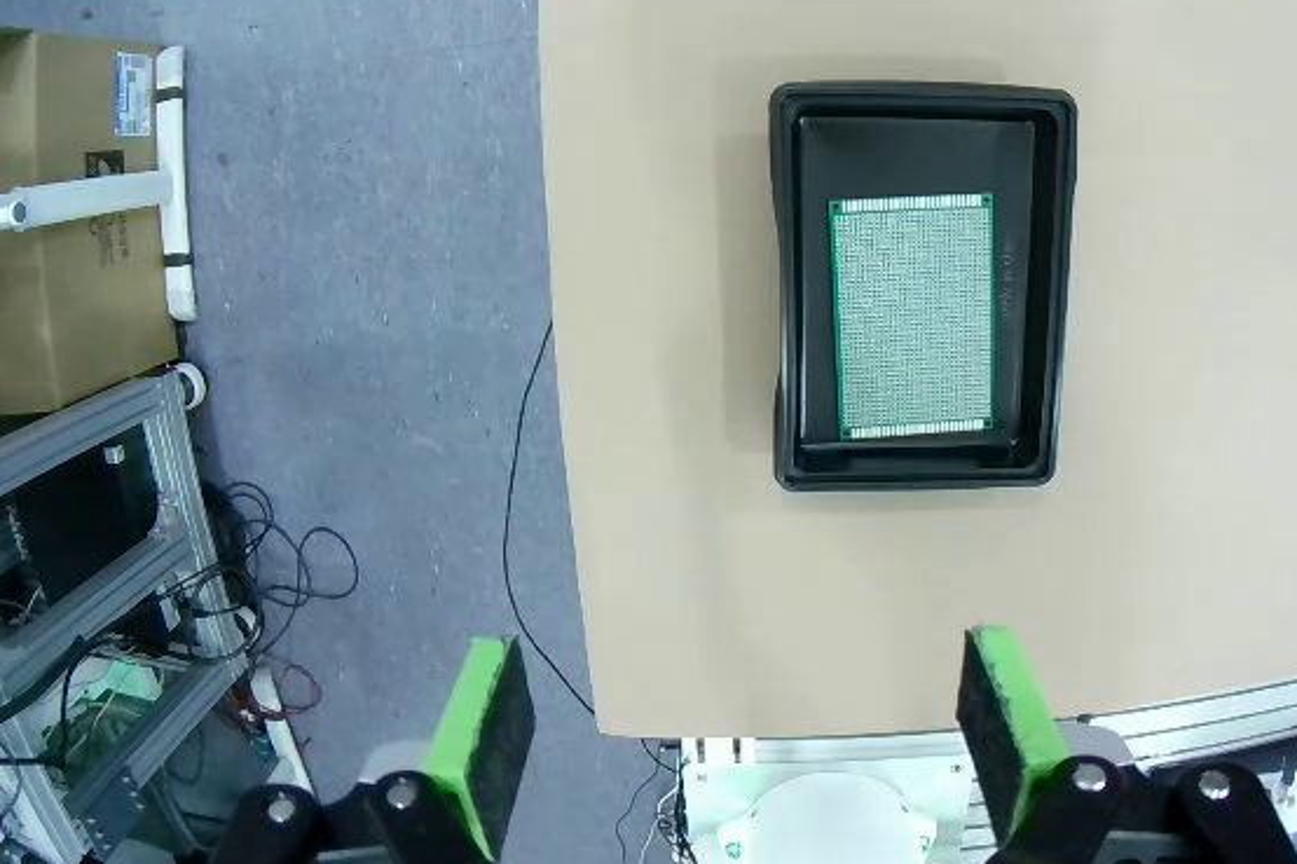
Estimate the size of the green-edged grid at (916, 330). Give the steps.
Actual span ≈ 11.9 cm
Opposite edges: (910, 198), (922, 434)
Apparent span = √((922 - 910)² + (434 - 198)²) = 236 px
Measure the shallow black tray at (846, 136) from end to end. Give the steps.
Actual span ≈ 18.8 cm
Opposite edges: (923, 83), (923, 485)
Apparent span = 485 - 83 = 402 px
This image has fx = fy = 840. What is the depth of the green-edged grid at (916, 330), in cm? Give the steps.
Depth = focal length × actual span / apparent span = 840 × 11.9 / 236 = 42.4 cm
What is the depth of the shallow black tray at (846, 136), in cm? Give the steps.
Depth = focal length × actual span / apparent span = 840 × 18.8 / 402 = 39.3 cm
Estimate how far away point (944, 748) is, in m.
0.632
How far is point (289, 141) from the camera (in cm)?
120.0
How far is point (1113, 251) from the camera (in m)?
0.397
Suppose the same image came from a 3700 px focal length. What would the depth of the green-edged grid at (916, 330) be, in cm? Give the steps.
Depth = focal length × actual span / apparent span = 3700 × 11.9 / 236 = 186.6 cm
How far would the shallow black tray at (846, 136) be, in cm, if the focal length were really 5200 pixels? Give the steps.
Depth = focal length × actual span / apparent span = 5200 × 18.8 / 402 = 243.2 cm
